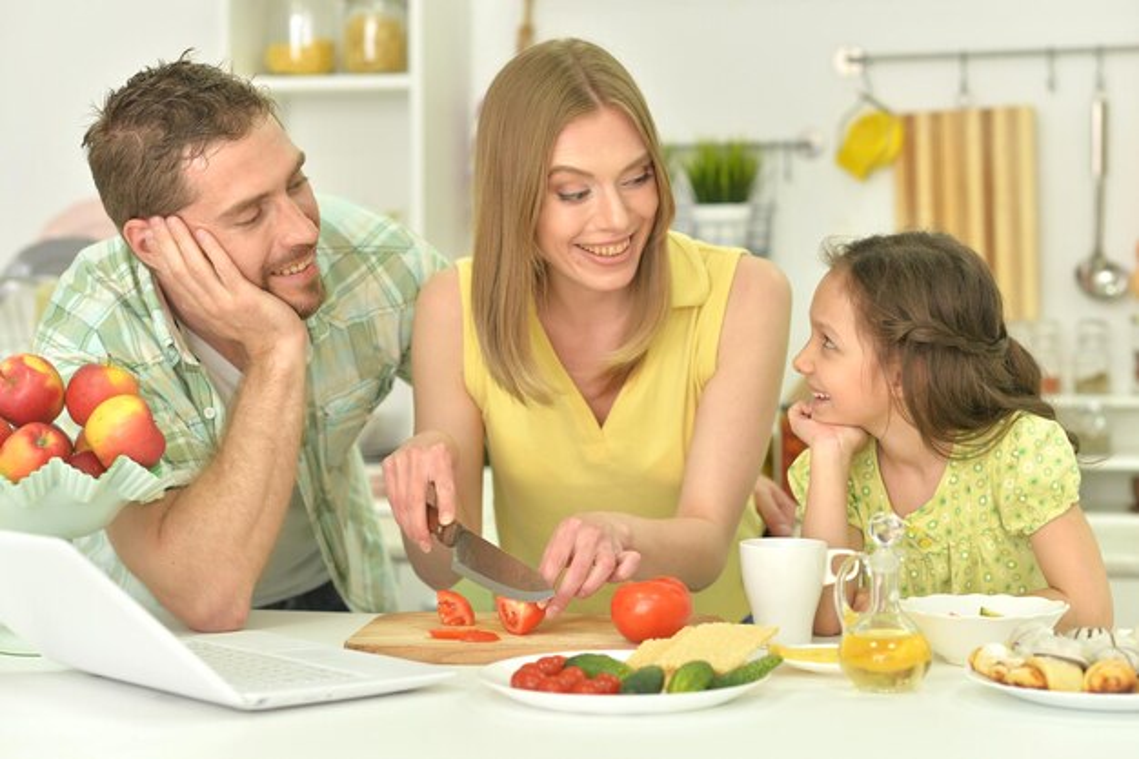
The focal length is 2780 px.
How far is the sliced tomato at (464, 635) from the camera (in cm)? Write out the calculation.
Edge pixels: (428, 632), (499, 636)
Physical size ≈ 6.7 cm
Size in pixels = √((499 - 428)² + (636 - 632)²) = 71 px
Depth = focal length · physical size / size in pixels = 2780 · 6.7 / 71 = 262.3 cm
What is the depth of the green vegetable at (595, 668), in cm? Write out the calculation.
Edge pixels: (566, 661), (631, 669)
Physical size ≈ 5.6 cm
Size in pixels = √((631 - 566)² + (669 - 661)²) = 65 px
Depth = focal length · physical size / size in pixels = 2780 · 5.6 / 65 = 239.5 cm
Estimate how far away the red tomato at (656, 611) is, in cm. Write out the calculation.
Edge pixels: (610, 611), (692, 611)
Physical size ≈ 7.7 cm
Size in pixels = 692 - 610 = 82 px
Depth = focal length · physical size / size in pixels = 2780 · 7.7 / 82 = 261.0 cm
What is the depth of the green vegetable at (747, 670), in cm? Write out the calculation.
Edge pixels: (712, 687), (781, 657)
Physical size ≈ 6.4 cm
Size in pixels = √((781 - 712)² + (687 - 657)²) = 75 px
Depth = focal length · physical size / size in pixels = 2780 · 6.4 / 75 = 237.2 cm
